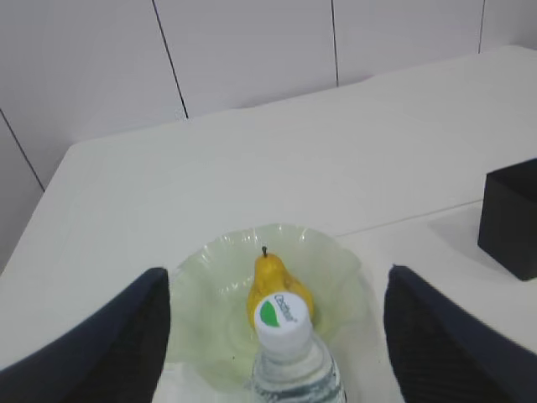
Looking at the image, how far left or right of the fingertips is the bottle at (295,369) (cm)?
1.3cm to the right

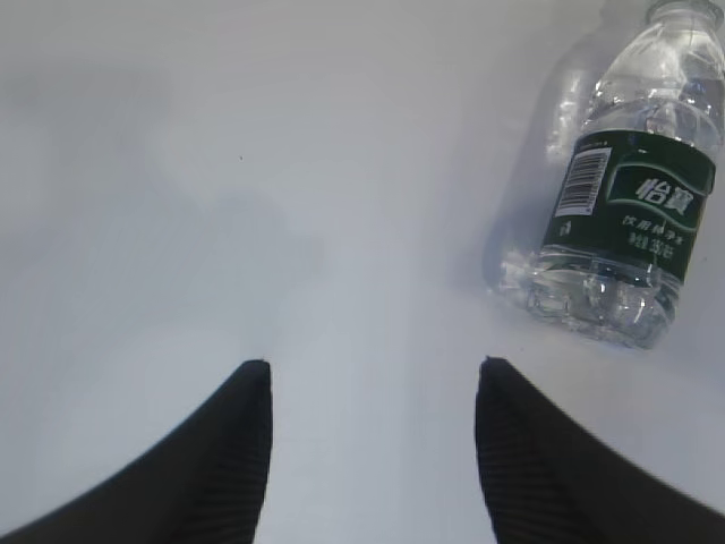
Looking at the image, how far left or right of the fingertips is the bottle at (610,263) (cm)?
9.8cm to the right

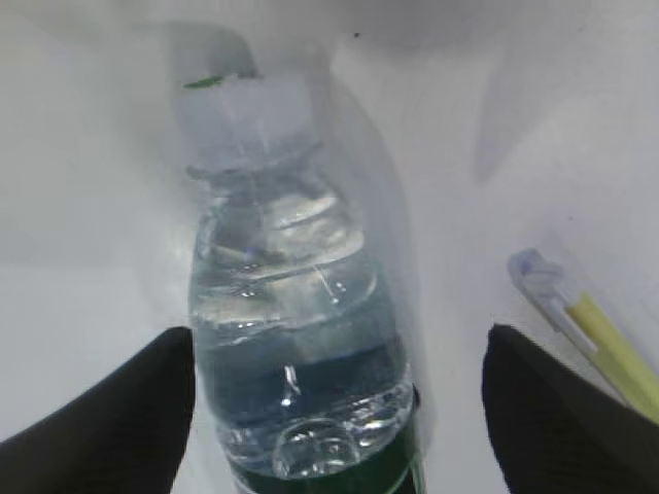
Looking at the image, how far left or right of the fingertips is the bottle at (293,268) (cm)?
1.3cm to the left

